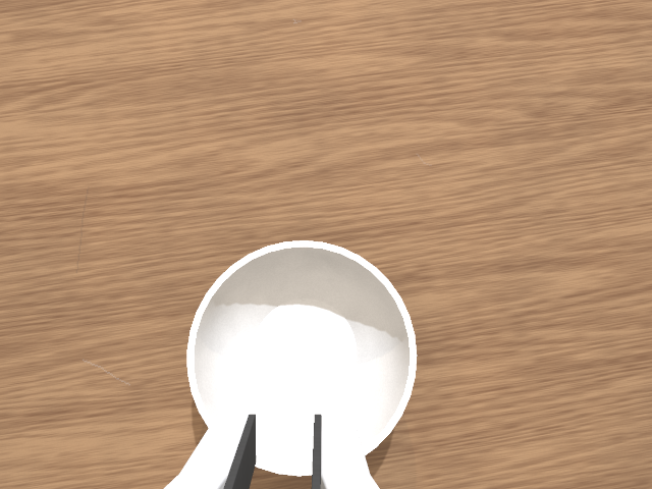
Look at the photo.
- camera-to-bowl located at (x=302, y=348) distance: 24 cm
- the spot at pixel (x=513, y=452) → the bowl located at (x=302, y=348) length: 12 cm
- the spot at pixel (x=64, y=328) distance from lens: 25 cm
